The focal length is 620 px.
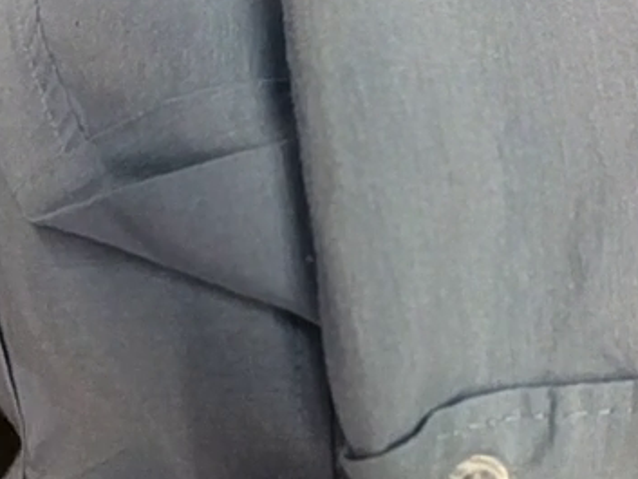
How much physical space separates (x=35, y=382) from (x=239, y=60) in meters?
0.096

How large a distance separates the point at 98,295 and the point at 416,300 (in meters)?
0.077

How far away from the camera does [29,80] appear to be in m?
0.136

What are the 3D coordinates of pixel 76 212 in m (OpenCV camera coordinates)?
(-0.055, -0.006, 0.135)

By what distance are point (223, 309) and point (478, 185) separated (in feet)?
0.192

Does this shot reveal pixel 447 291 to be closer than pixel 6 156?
Yes

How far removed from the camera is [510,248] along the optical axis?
3.92 inches

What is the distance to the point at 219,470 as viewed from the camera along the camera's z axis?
0.421ft

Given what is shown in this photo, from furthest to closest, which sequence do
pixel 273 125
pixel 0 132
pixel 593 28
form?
pixel 0 132
pixel 273 125
pixel 593 28

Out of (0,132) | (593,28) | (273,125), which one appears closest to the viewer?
(593,28)

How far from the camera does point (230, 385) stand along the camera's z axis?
0.127 m

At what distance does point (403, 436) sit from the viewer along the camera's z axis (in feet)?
0.342

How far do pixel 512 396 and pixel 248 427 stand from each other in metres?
0.055

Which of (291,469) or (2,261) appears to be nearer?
(291,469)

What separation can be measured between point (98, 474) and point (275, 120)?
0.097m

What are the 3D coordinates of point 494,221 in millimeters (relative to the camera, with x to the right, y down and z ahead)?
(29, -3, 99)

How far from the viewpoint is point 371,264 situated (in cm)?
10.3

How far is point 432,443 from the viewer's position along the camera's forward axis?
0.339 feet

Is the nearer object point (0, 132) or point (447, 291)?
point (447, 291)

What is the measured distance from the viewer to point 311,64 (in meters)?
0.102

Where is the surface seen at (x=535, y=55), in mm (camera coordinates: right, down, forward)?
(35, -30, 94)

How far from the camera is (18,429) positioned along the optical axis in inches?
5.90
